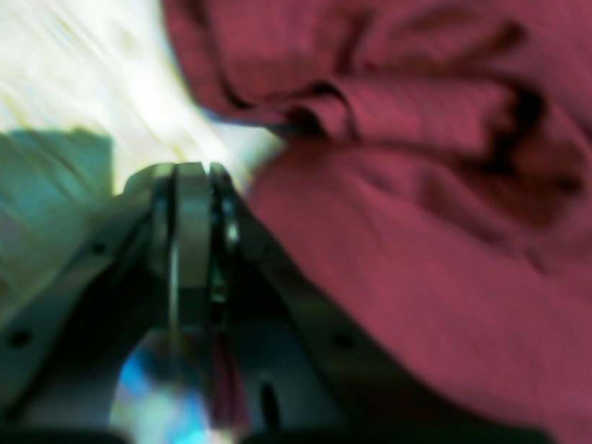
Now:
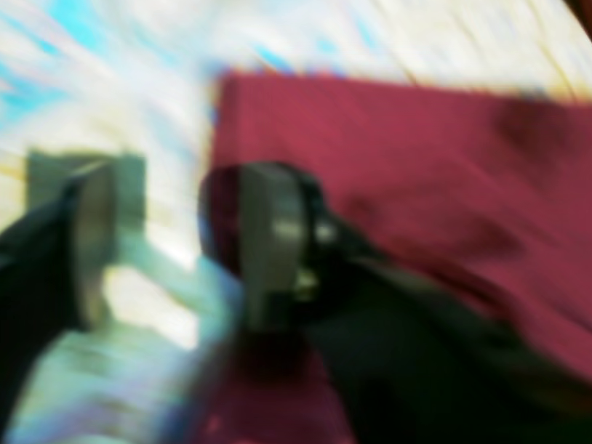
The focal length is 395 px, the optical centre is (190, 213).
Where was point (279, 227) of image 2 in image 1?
moved
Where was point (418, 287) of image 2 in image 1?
on the gripper
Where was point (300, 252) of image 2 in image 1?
moved
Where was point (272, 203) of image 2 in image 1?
moved
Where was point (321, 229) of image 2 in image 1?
on the gripper
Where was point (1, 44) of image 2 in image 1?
out of view
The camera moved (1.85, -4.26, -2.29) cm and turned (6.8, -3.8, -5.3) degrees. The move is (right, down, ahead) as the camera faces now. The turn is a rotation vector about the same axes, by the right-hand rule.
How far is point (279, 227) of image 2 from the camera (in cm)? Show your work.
Same point in image 1: it moved, so can't triangulate
Estimated depth ~ 8.6 cm
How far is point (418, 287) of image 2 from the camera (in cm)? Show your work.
Same point in image 1: it moves with the camera, so can't triangulate
Estimated depth ~ 7.0 cm
